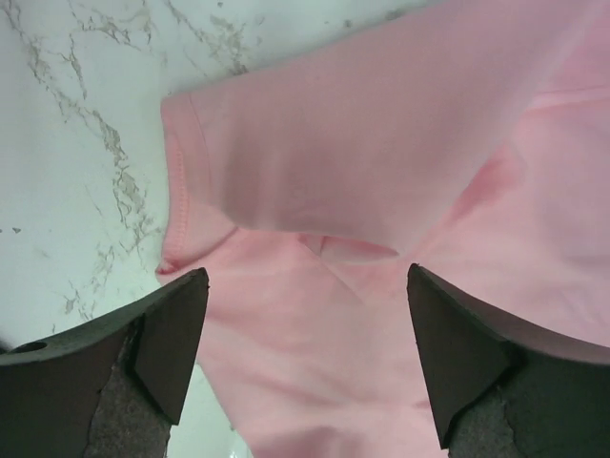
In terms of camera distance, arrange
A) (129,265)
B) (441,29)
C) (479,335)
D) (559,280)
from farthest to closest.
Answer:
(559,280)
(129,265)
(441,29)
(479,335)

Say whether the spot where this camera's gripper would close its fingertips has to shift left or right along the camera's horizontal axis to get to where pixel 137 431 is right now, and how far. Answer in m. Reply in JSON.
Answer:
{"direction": "left", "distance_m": 0.039}

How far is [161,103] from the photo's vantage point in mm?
237

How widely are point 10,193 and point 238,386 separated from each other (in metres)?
0.205

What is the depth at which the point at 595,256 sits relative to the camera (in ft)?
0.902

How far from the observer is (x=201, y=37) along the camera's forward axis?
0.231 m

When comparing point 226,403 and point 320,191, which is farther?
point 226,403

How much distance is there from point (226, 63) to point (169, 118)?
0.051 metres

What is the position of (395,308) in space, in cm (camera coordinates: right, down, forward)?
(6.2, 5.7, 27.5)

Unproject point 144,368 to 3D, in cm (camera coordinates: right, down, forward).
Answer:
(-4.1, 3.4, 9.2)

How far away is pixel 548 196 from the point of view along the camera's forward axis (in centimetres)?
26.3

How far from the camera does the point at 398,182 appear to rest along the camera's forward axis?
0.252 meters

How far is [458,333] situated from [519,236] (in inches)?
8.14

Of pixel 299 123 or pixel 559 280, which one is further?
pixel 559 280

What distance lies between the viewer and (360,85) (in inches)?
9.37

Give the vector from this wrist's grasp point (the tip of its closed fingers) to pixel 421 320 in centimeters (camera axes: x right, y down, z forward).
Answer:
(4.0, 1.3, -2.0)

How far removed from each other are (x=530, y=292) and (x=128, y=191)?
29.7 cm

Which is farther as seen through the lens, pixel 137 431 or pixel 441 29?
pixel 441 29

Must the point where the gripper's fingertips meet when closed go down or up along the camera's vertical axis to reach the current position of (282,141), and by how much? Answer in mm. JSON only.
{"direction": "up", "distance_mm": 76}

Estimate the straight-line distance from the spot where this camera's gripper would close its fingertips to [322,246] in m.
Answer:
0.113

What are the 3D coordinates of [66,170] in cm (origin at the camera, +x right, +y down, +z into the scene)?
(-16.0, -3.9, 24.2)

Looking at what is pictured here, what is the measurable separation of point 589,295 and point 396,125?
19.9 centimetres

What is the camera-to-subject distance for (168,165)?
245 mm

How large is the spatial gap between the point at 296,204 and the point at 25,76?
0.611 ft

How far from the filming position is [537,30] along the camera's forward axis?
23.8 centimetres

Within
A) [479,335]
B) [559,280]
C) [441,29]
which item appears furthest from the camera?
[559,280]

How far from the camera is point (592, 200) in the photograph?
0.266 metres
